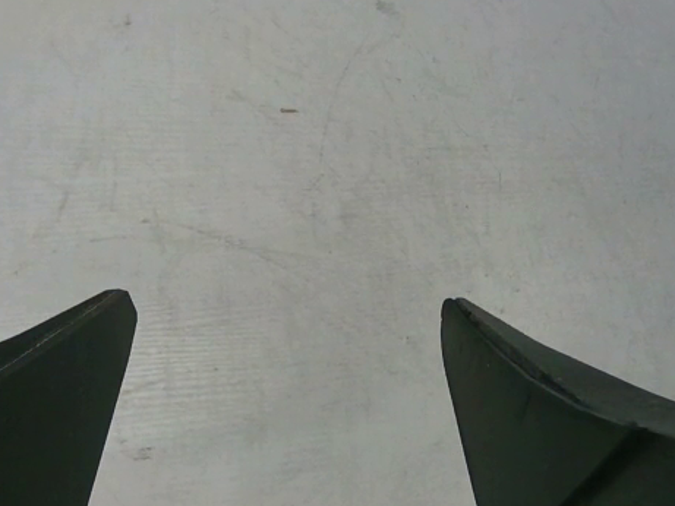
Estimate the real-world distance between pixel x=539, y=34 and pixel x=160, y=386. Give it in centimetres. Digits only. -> 40.2
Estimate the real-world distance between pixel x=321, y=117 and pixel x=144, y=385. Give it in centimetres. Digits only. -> 20.7
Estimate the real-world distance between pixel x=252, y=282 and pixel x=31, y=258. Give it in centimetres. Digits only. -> 12.4
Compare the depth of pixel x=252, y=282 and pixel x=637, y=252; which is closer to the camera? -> pixel x=252, y=282
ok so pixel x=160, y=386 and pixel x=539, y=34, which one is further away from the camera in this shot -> pixel x=539, y=34
